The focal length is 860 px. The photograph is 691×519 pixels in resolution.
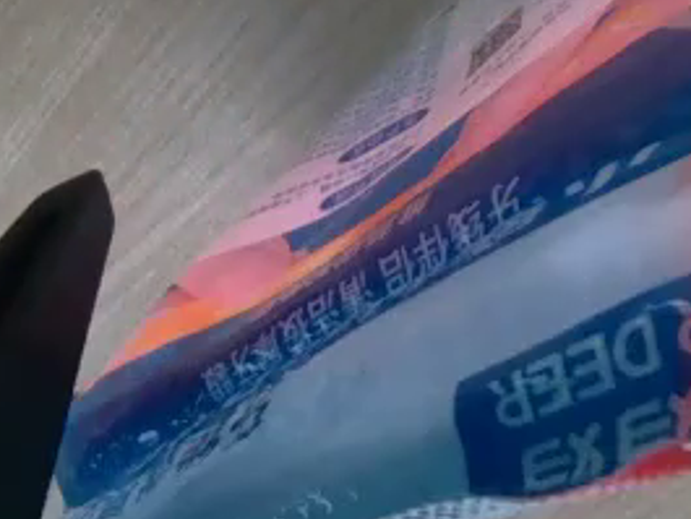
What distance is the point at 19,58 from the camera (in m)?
0.284

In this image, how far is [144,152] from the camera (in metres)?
0.278

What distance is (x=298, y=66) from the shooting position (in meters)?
0.250

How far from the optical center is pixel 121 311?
0.986 ft

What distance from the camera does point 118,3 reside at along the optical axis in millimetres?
264

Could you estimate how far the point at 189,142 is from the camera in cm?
27.1

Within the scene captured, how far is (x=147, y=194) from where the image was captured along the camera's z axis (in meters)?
0.283

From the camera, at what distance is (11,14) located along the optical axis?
0.916 feet
